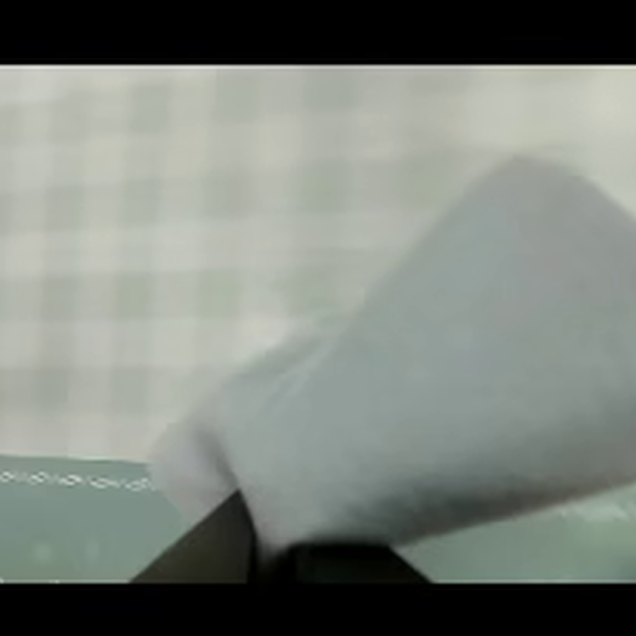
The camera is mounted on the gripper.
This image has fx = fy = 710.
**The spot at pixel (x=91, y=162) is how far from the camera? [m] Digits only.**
0.612

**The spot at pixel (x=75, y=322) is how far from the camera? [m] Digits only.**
0.604

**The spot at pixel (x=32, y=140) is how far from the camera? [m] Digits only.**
0.631

